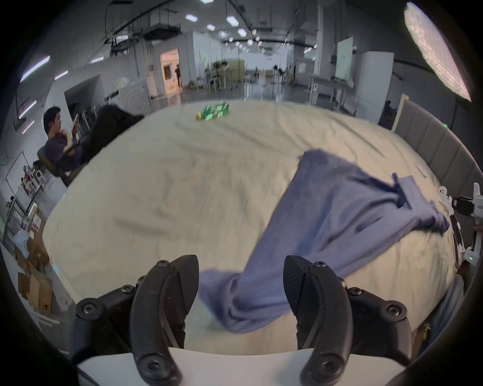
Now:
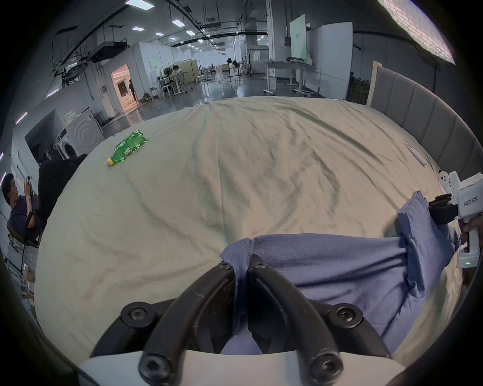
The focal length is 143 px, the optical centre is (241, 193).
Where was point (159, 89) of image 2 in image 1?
[205, 80]
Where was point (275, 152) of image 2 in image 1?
[326, 137]
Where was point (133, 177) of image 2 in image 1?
[231, 127]
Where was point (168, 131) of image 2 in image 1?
[247, 111]
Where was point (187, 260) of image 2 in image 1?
[290, 163]
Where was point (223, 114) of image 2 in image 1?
[288, 111]
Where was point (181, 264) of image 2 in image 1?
[286, 164]
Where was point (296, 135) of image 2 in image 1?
[337, 134]
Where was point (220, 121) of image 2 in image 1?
[287, 114]
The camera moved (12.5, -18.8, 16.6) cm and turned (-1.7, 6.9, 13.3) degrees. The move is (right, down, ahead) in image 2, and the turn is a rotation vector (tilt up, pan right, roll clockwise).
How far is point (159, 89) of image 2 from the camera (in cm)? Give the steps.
Same point in image 1: (205, 80)
Lens distortion: too large to triangulate
Estimated depth ~ 393.1 cm
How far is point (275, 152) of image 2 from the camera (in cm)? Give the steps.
Same point in image 1: (326, 137)
Lens distortion: too large to triangulate
Estimated depth ~ 29.6 cm
